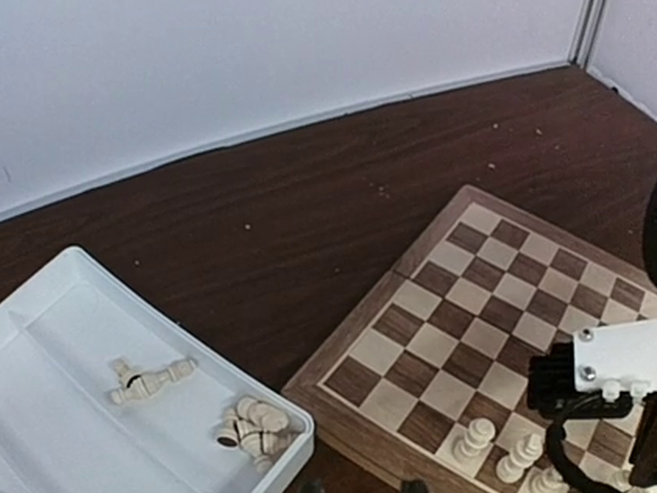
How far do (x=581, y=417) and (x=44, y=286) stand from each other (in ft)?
1.371

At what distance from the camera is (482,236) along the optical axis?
1.515 feet

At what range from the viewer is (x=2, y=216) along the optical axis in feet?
1.706

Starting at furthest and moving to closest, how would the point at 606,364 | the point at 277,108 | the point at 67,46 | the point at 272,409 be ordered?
the point at 277,108 → the point at 67,46 → the point at 272,409 → the point at 606,364

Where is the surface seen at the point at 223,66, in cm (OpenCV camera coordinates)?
(-11.9, -20.1, 55.9)

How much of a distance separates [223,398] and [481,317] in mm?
207

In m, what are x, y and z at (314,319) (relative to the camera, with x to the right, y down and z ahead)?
(-0.012, 0.060, 0.431)

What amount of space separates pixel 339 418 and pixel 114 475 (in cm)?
16.6

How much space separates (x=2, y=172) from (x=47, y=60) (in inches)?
5.52

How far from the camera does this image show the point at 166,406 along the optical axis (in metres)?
0.368

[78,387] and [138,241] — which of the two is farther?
[138,241]

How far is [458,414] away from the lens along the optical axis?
1.131 ft

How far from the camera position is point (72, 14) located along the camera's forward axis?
44.1 cm

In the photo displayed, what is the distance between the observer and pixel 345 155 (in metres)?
0.583

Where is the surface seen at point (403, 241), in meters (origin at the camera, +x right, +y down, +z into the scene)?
(0.071, -0.005, 0.493)

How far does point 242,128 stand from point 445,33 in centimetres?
30.5

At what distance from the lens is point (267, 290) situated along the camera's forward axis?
17.76 inches

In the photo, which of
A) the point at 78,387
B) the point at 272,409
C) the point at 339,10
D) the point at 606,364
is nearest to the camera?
the point at 606,364

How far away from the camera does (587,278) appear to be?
0.425 meters

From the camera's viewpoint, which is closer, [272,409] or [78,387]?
[272,409]

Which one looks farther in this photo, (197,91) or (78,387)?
(197,91)

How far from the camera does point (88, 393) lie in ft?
1.205

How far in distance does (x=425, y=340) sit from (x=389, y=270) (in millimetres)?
73
